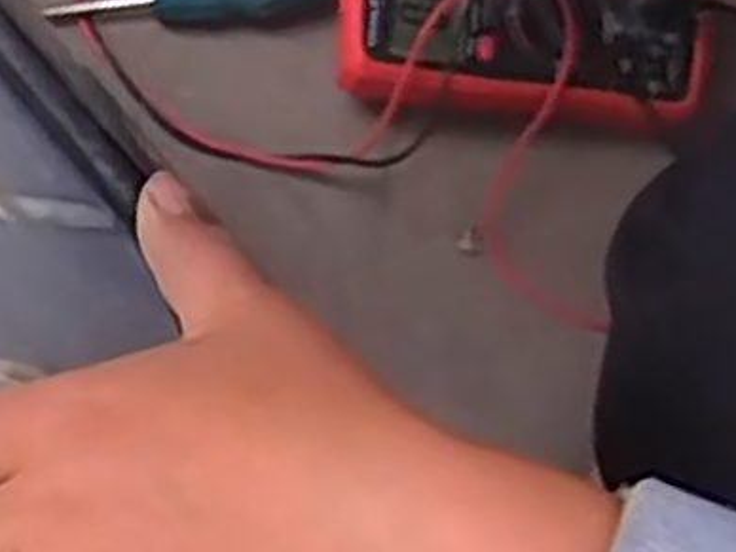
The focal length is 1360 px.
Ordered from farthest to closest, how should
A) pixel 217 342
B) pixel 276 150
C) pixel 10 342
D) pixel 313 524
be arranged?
pixel 276 150 > pixel 10 342 > pixel 217 342 > pixel 313 524

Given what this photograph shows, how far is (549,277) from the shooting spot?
28.06 inches

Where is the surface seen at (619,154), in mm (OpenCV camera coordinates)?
(125, -61, 709)

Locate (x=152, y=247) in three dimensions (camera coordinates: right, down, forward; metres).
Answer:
(-0.056, -0.008, 0.353)

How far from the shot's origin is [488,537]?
0.911 ft

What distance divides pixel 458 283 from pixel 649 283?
0.311 metres

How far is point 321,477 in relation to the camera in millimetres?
283

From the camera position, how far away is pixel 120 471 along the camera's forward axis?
29.6 cm

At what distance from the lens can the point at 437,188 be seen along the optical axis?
2.292ft

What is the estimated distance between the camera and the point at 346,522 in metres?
0.280

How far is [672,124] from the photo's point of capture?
0.707m

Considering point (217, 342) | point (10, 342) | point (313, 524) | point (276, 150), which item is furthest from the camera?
point (276, 150)

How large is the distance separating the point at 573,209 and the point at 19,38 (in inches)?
15.06

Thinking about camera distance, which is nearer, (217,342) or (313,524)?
(313,524)

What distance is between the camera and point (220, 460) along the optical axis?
0.290 meters

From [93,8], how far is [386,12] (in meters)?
0.152

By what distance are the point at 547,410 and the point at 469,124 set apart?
151 mm

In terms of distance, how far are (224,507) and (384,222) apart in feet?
1.374

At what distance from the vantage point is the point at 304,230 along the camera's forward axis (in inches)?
27.40

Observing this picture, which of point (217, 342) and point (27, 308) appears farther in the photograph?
point (27, 308)

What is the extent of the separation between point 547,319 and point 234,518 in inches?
17.46

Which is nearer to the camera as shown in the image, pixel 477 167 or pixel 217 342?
pixel 217 342

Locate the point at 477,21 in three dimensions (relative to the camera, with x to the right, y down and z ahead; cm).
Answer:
(5.2, -12.4, 68.0)
